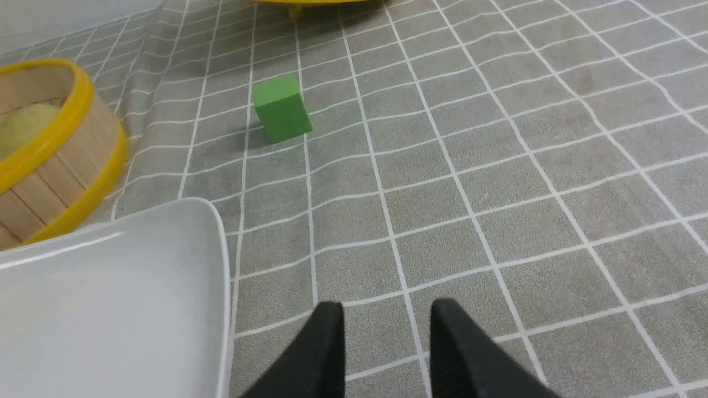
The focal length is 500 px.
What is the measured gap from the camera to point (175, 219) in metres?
0.322

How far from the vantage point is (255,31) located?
57.1cm

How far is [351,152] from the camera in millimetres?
364

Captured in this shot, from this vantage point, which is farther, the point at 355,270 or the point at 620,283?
the point at 355,270

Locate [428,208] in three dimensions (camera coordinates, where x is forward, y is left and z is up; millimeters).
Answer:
(307, -39, 0)

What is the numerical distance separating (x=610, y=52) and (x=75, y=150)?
40.7cm

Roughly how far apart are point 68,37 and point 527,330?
77.4cm

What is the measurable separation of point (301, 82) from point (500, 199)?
0.795ft

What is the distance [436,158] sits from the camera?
1.110 ft

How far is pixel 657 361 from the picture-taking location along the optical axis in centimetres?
21.1

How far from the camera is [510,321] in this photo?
240mm

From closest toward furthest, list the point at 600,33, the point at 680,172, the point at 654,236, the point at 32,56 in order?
the point at 654,236, the point at 680,172, the point at 600,33, the point at 32,56

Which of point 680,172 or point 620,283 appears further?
point 680,172

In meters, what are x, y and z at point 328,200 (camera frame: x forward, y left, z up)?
(0.332, 0.024, 0.005)

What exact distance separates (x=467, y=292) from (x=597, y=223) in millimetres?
81

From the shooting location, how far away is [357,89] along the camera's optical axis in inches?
16.84

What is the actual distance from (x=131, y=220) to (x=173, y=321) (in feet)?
0.282

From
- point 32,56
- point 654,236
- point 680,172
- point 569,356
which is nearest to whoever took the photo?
point 569,356

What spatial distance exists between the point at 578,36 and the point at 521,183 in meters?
0.179

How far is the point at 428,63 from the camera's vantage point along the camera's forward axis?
1.417 feet

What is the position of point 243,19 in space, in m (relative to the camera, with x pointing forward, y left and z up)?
(0.609, 0.146, 0.229)

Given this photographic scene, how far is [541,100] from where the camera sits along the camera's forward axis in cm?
35.7
